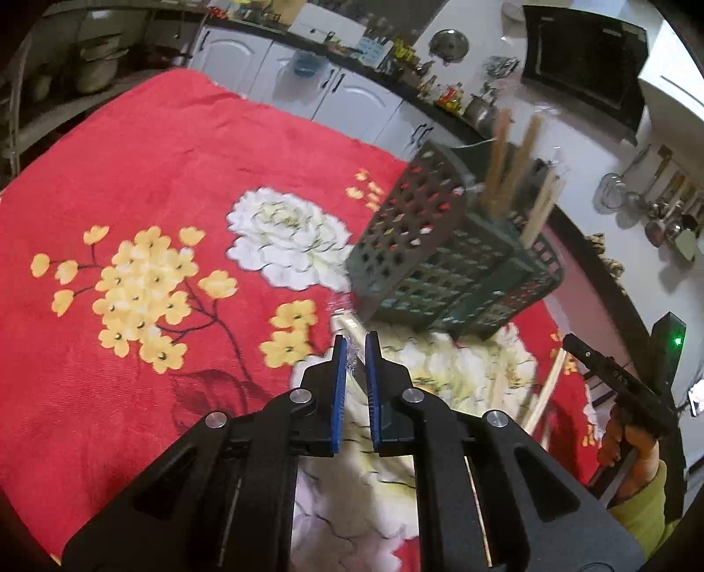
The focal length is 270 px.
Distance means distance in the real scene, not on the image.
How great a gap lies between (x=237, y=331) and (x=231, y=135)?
0.240 metres

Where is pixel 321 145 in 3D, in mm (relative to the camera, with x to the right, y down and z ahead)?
(-44, -196, 360)

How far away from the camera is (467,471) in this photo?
0.149 ft

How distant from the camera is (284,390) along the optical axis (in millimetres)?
128

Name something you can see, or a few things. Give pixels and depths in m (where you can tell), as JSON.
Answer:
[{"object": "plastic-wrapped chopstick pack", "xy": [348, 326], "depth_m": 0.175}, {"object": "red cloth", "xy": [154, 145], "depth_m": 0.183}, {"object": "wall", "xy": [622, 155]}, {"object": "dark green lattice utensil holder", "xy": [445, 260], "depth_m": 0.154}]

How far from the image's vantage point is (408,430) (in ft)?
0.214

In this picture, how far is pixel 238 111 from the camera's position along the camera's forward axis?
12.36 inches

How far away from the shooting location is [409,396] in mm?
74

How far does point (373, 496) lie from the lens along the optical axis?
10.7cm

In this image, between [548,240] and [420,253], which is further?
[548,240]

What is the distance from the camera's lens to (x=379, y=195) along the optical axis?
32.8cm

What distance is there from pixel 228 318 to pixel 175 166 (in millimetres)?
152

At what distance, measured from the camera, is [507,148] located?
0.520 ft

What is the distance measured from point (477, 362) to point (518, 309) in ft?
0.227

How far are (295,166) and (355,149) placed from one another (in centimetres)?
18.0

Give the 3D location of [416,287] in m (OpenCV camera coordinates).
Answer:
(0.042, 0.005, 0.172)

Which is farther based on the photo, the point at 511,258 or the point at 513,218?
the point at 513,218
